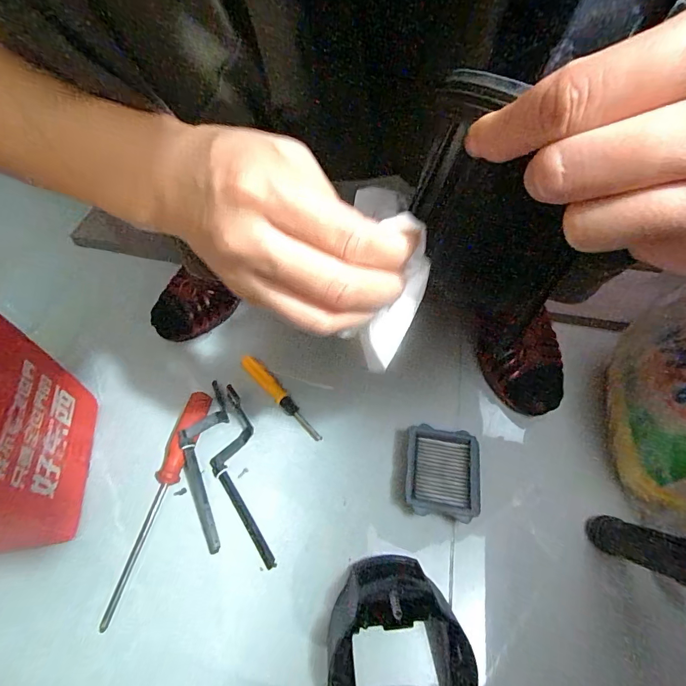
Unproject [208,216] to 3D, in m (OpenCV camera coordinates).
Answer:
(-0.055, -0.052, 0.163)

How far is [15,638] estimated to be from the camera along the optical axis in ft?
1.128

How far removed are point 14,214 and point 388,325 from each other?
916 mm

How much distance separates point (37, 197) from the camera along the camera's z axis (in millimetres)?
838

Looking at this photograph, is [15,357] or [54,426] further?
[54,426]

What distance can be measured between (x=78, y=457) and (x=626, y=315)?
1.898 feet

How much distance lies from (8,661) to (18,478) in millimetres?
163

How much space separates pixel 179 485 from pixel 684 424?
0.459 m

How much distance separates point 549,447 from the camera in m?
0.580

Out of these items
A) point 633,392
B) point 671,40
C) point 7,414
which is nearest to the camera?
point 671,40

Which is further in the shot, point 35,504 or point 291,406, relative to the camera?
point 291,406

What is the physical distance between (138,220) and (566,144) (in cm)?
19.6

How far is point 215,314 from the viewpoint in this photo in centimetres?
49.8

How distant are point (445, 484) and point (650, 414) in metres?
0.196

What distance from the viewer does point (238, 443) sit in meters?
0.429

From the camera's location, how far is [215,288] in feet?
1.628

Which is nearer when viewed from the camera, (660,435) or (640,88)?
(640,88)

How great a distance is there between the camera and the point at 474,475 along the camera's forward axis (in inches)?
15.33

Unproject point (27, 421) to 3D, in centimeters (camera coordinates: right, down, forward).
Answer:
(-26.3, 6.5, 33.1)

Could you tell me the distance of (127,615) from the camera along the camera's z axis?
1.159 feet

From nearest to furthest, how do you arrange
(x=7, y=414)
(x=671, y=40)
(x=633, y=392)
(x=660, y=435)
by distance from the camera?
(x=671, y=40)
(x=7, y=414)
(x=660, y=435)
(x=633, y=392)

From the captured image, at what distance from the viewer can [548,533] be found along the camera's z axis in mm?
534

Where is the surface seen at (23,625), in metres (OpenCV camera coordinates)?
(-0.282, 0.249, 0.350)
